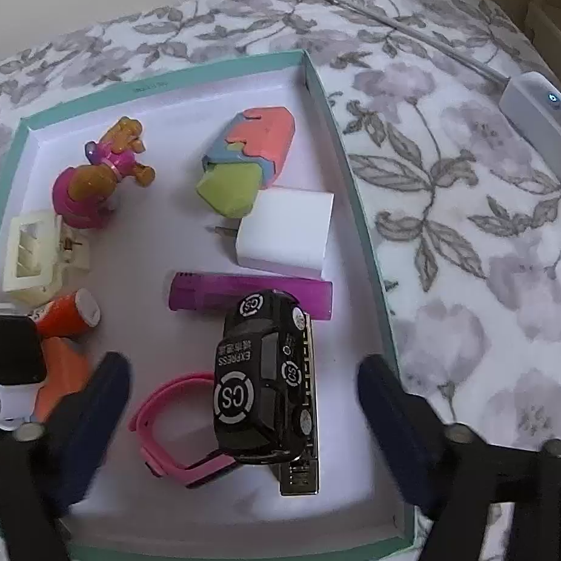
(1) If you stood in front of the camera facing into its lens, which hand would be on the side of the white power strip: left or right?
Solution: left
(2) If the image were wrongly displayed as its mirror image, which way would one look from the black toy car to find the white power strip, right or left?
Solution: left
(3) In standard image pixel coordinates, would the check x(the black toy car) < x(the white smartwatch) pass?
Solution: no
